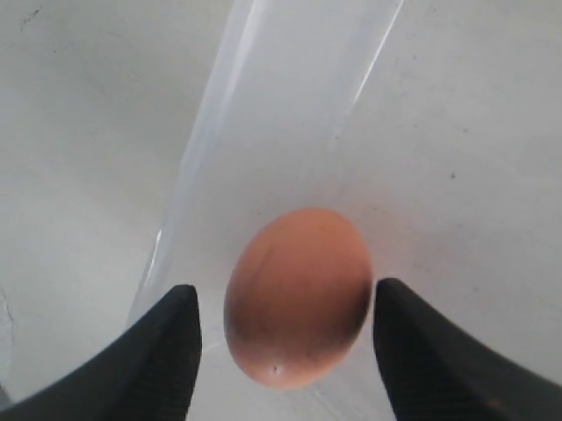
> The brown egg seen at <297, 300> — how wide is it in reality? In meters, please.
0.039
